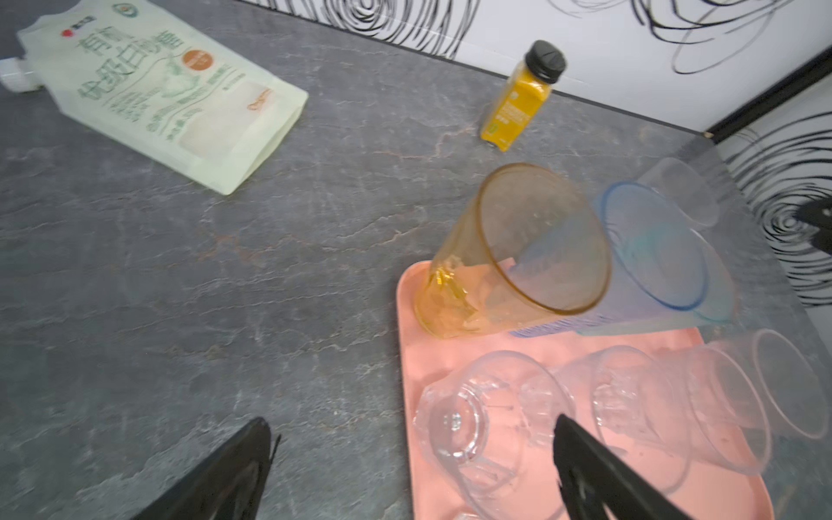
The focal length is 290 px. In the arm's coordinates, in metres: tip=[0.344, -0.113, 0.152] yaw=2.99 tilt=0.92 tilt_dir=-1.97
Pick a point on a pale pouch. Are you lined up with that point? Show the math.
Pale pouch: at (157, 90)
Going straight down, the gripper lands at: (351, 416)
Gap right in the picture ≈ -0.188 m
Gap up in the picture ≈ 0.242 m
Picture right, in the arm's axes = (cos(yaw), sin(yaw)) = (cos(2.99), sin(2.99)) = (-0.989, 0.151)
Picture up, in the arm's axes = (-sin(yaw), cos(yaw)) = (-0.151, -0.989)
Move = gap right × picture right + gap up × picture up = -0.188 × (-0.989, 0.151) + 0.242 × (-0.151, -0.989) = (0.149, -0.268) m
New position = tip + move = (0.344, -0.113) + (0.149, -0.268) = (0.493, -0.381) m
Distance to move = √(0.149² + (-0.268)²) = 0.307 m
Lined up (within 0.02 m)? 0.307 ≥ 0.02, so no
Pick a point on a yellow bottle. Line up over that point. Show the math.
Yellow bottle: at (518, 103)
Going straight down, the gripper lands at: (351, 416)
Gap right in the picture ≈ 0.151 m
Gap up in the picture ≈ 0.293 m
Picture right, in the arm's axes = (cos(yaw), sin(yaw)) = (cos(2.99), sin(2.99)) = (-0.989, 0.151)
Picture up, in the arm's axes = (-sin(yaw), cos(yaw)) = (-0.151, -0.989)
Move = gap right × picture right + gap up × picture up = 0.151 × (-0.989, 0.151) + 0.293 × (-0.151, -0.989) = (-0.194, -0.267) m
New position = tip + move = (0.344, -0.113) + (-0.194, -0.267) = (0.150, -0.380) m
Distance to move = √((-0.194)² + (-0.267)²) = 0.330 m
Lined up before the move (within 0.02 m)? 0.330 ≥ 0.02, so no
